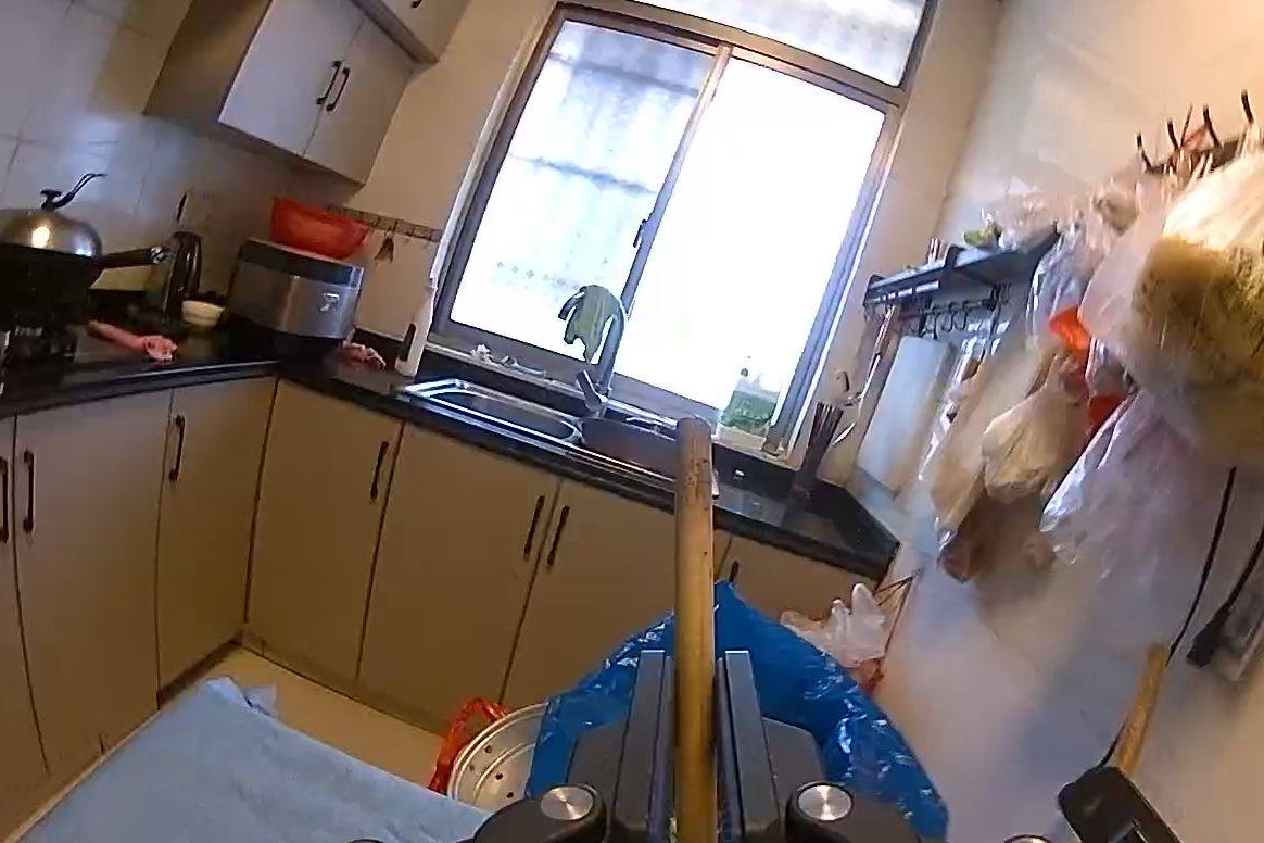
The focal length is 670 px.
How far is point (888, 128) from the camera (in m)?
1.74
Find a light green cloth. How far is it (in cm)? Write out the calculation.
Location: (588, 315)
Opposite edges: (570, 343), (612, 293)
Span in pixels = √((612 − 570)² + (343 − 293)²) = 65 px
Physical span ≈ 16.4 cm
Distance from the camera = focal length × physical span ÷ span in pixels = 670 × 16.4 ÷ 65 = 169.0 cm
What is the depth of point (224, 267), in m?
1.44
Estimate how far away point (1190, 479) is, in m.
0.52
